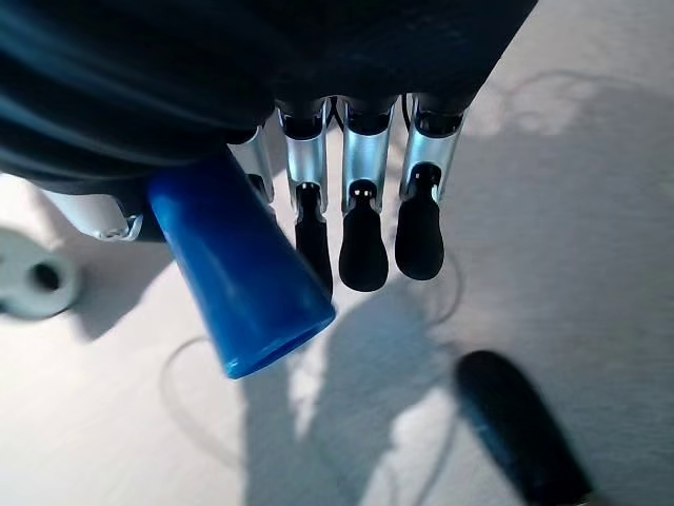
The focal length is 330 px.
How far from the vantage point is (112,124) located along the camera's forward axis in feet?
0.209

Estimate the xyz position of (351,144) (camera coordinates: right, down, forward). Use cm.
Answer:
(1.1, -4.8, 12.7)

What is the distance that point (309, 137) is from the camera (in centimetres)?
12.1

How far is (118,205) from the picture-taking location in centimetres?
9.7

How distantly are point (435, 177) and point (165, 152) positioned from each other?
0.313 feet

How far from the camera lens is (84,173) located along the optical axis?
0.074m

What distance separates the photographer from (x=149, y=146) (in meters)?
0.071

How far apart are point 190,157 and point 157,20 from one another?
32mm

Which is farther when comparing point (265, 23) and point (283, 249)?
point (283, 249)

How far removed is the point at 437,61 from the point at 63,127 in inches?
2.81

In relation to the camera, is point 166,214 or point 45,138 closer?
point 45,138

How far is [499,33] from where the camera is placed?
0.196ft

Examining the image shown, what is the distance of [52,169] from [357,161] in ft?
0.318

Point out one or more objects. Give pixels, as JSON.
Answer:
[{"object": "blue handle", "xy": [237, 278]}]

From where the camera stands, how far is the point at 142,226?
10.8 cm

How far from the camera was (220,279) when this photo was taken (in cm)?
7.5

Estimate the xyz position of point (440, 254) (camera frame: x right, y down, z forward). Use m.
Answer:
(0.045, -0.006, 0.126)

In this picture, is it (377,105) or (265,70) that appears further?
(377,105)
